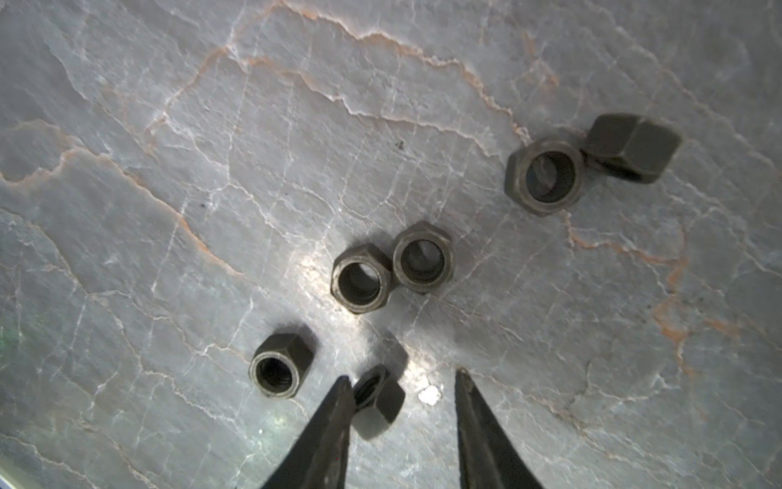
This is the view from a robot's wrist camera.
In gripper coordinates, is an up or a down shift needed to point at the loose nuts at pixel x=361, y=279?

Up

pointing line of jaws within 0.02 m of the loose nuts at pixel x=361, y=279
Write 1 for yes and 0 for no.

0

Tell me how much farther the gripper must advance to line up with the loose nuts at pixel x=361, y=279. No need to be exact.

About 0.03 m

